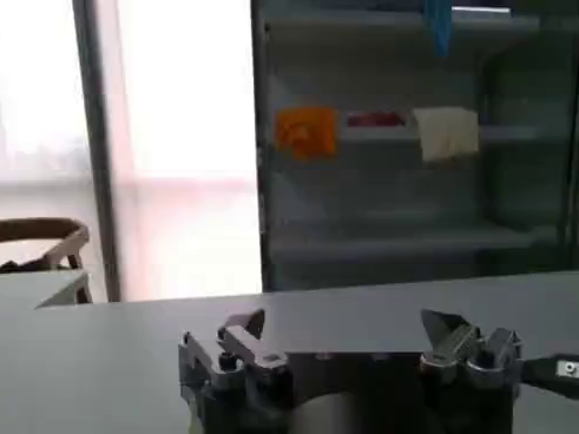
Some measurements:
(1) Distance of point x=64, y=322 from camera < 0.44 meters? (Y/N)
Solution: N
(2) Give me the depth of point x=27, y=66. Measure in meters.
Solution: 1.72
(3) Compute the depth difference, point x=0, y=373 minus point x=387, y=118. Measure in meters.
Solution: -0.87
